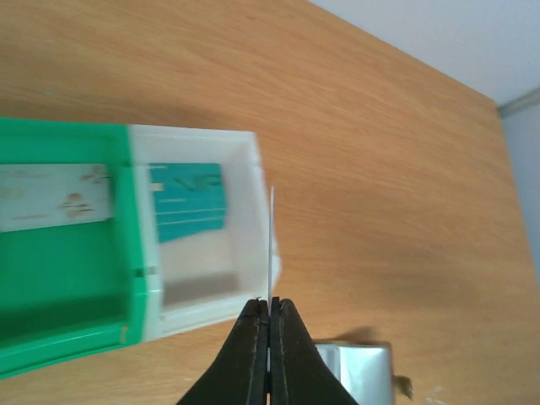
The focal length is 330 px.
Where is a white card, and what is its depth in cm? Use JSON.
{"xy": [42, 196], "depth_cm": 28.7}
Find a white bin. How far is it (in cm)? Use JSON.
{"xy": [203, 276], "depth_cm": 35.2}
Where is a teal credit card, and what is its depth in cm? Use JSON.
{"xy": [190, 202], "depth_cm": 35.2}
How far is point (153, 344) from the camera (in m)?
0.312
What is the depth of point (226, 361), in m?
0.060
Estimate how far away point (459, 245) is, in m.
0.587
